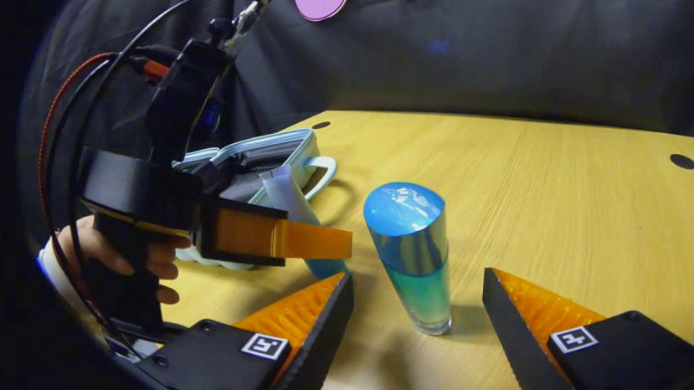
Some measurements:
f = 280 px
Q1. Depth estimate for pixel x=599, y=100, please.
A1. 32.4 cm

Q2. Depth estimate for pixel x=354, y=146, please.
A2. 56.9 cm

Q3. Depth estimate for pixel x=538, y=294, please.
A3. 9.8 cm

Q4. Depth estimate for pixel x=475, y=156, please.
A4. 40.3 cm

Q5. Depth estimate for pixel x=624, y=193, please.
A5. 20.6 cm

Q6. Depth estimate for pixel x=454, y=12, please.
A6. 41.4 cm

